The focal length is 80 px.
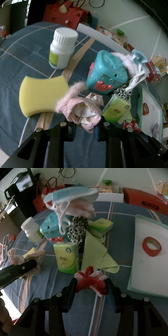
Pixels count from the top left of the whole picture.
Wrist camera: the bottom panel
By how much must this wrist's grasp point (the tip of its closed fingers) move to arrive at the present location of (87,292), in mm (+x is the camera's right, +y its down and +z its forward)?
(-4, 31, 16)

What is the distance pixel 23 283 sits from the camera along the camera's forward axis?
186 mm

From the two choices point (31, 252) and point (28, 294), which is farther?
point (31, 252)

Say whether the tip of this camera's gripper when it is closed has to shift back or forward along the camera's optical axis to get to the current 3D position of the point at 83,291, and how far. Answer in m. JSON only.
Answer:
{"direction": "forward", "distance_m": 0.019}

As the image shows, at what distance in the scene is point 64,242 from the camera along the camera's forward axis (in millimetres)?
156

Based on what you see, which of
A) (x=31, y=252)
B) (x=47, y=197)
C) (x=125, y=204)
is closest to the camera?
(x=47, y=197)

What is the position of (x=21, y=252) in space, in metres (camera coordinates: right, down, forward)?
(-0.278, -0.007, 0.274)

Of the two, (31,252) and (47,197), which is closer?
(47,197)

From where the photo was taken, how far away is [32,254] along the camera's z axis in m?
0.14

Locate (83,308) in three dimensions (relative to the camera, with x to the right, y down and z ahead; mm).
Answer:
(-3, 108, 124)

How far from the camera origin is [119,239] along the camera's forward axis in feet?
0.63

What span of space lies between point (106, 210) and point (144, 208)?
23.5 centimetres

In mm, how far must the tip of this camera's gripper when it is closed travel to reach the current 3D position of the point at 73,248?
63

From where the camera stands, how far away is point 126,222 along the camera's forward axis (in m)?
0.23

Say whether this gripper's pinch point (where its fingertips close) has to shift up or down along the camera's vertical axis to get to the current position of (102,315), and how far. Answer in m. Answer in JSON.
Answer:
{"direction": "down", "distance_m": 0.067}

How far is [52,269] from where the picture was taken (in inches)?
7.43

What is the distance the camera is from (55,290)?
15.7 centimetres

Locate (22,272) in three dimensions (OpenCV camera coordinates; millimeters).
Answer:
(-114, 34, 111)

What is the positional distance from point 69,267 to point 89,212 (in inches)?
4.63

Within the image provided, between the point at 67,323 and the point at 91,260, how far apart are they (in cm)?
14.6

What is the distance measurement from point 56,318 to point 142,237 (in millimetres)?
252

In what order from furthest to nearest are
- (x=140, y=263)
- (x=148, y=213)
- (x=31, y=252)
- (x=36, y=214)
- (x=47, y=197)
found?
(x=36, y=214) → (x=148, y=213) → (x=31, y=252) → (x=140, y=263) → (x=47, y=197)

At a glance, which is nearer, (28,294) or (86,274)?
(86,274)

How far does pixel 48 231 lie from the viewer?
164 mm

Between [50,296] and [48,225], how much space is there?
16.1cm

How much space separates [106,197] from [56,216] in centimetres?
36.6

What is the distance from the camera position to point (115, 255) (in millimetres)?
172
